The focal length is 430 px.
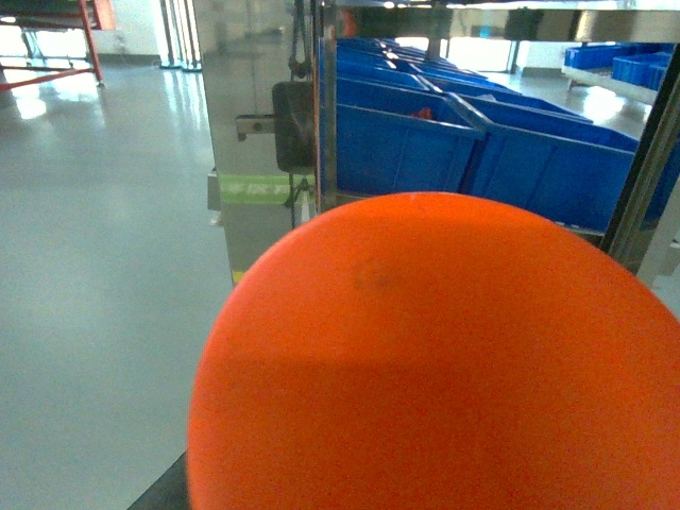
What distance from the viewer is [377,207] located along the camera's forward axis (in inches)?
3.44

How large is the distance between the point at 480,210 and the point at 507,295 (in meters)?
0.022

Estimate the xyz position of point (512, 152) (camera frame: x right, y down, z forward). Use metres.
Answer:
(0.322, -0.220, 0.833)

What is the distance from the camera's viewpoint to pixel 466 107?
93.5 cm

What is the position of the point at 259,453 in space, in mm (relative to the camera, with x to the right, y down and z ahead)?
(-13, 27, 62)

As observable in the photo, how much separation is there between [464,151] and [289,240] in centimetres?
80.6

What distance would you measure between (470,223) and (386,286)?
2.3 centimetres

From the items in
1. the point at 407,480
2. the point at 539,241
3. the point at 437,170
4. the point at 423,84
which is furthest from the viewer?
the point at 423,84

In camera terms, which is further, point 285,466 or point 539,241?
point 539,241

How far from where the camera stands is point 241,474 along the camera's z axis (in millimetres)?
61

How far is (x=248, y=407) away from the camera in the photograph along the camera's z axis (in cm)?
6.6

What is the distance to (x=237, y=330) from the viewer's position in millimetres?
72

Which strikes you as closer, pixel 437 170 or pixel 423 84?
pixel 437 170

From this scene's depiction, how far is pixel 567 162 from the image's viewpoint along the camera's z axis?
0.855 m

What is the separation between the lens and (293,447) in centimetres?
6.2

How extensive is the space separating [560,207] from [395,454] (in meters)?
0.972

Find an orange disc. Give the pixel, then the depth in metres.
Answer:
(436, 360), 0.067 metres

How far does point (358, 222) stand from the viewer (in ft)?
0.274
